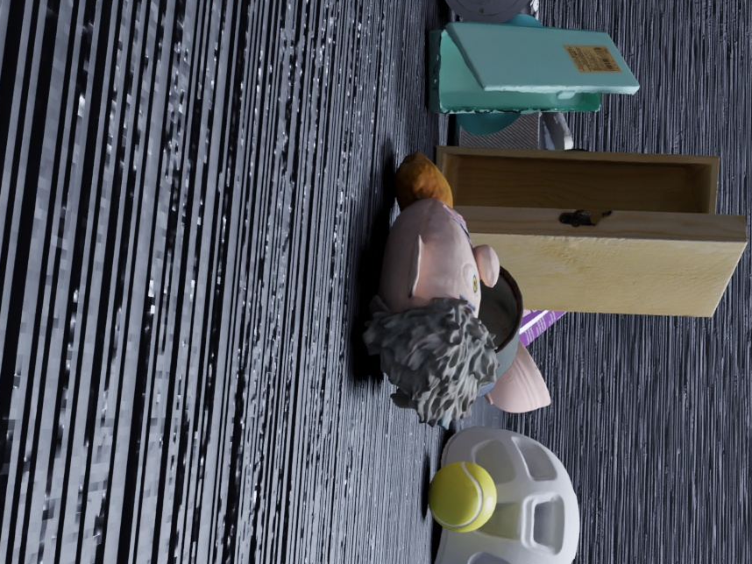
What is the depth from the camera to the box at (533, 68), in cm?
66.8
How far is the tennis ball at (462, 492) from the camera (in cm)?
75.8
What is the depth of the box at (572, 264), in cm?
68.9
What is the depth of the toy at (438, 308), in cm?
48.3
